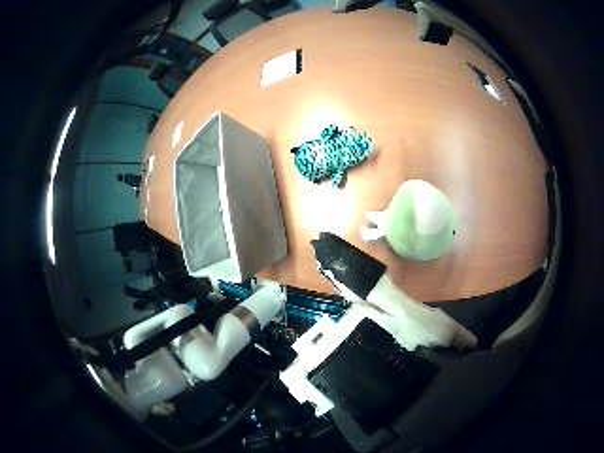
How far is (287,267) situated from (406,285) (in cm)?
29.9

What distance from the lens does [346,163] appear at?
0.238 m

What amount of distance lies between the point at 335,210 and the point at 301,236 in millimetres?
105

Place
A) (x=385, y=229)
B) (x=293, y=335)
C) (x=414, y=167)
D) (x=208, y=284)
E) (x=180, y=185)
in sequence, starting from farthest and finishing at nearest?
(x=208, y=284), (x=293, y=335), (x=180, y=185), (x=414, y=167), (x=385, y=229)

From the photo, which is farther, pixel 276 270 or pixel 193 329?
pixel 276 270

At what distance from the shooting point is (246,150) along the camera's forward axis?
10.64 inches

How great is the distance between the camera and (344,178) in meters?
0.289

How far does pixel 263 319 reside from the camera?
0.334 metres

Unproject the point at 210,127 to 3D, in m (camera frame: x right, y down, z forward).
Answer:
(-0.193, -0.210, 0.244)

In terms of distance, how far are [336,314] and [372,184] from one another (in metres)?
0.366

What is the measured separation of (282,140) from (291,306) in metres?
0.501

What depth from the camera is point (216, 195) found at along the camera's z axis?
43.0cm

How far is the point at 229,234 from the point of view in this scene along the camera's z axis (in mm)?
444

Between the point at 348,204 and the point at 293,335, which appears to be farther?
the point at 293,335

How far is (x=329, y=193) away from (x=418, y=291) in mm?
311

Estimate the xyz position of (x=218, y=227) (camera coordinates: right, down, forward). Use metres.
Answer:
(-0.258, 0.017, 0.422)

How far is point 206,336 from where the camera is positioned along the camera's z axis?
226mm

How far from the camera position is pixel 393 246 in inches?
7.50

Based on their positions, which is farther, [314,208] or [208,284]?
[208,284]

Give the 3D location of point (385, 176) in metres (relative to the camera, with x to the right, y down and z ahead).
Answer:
(0.181, -0.094, 0.254)

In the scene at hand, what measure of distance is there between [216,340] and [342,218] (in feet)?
1.319

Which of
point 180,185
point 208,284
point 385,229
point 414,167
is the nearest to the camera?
point 385,229

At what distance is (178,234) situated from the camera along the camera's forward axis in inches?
26.25
